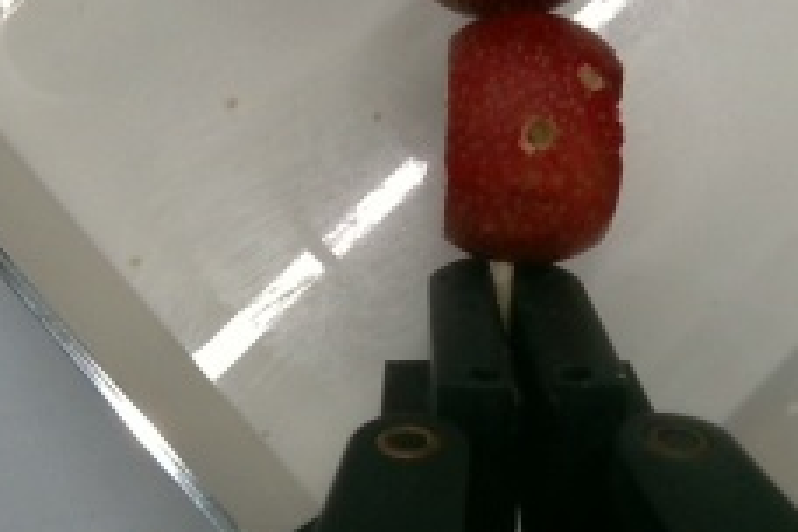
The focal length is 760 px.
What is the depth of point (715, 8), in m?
0.13
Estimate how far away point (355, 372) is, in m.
0.12
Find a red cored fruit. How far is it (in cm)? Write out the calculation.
Location: (537, 68)
Endpoints: (533, 15), (533, 260)
Size in pixels = 260 - 15 = 245 px
Real size: about 2.8 cm
Distance from the camera = focal length * real size / size in pixels = 760 * 2.8 / 245 = 8.7 cm
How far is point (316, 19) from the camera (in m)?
0.12
